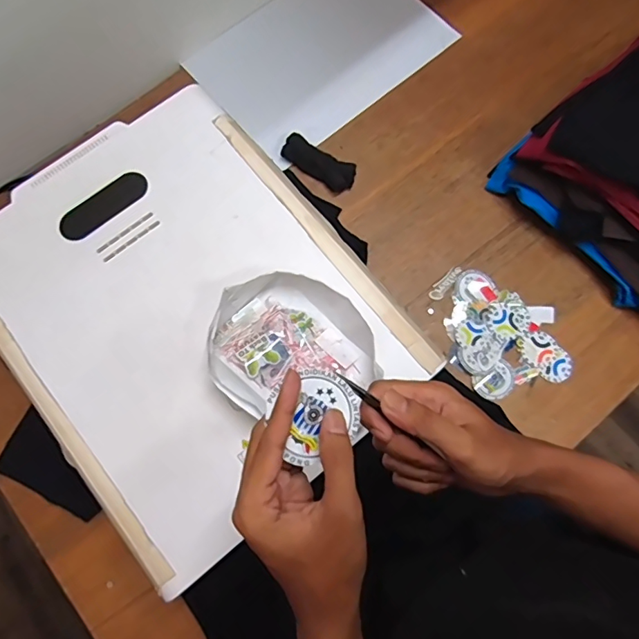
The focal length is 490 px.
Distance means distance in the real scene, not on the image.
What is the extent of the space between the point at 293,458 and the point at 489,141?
27.94 inches

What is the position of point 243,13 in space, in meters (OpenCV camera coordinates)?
(-0.155, -0.621, 1.003)

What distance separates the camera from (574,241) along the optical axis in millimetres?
747

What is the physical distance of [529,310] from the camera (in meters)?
0.748

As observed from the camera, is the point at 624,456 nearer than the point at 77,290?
No

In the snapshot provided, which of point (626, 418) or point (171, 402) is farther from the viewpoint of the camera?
point (626, 418)

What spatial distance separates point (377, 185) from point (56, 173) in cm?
47.3

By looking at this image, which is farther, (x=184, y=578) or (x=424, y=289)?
(x=424, y=289)

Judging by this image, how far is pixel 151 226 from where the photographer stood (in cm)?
61.8

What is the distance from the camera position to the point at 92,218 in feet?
2.029

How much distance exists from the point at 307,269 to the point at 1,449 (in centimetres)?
52.3

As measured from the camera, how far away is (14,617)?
1.430m

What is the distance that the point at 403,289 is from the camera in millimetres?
766

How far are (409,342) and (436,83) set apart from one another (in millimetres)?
537

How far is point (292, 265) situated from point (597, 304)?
1.589ft

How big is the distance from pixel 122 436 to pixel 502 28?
0.909m

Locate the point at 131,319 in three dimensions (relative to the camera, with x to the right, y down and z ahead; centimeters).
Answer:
(-22.7, 0.0, 59.7)

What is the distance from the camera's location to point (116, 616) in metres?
0.650

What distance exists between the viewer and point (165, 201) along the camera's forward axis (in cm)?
62.2

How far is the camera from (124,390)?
0.576m

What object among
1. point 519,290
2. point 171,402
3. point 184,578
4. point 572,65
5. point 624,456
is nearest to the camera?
point 184,578

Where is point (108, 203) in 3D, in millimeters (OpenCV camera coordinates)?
(-266, -146, 624)

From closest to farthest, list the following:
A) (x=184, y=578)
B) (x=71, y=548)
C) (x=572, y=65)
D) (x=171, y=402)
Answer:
(x=184, y=578) → (x=171, y=402) → (x=71, y=548) → (x=572, y=65)
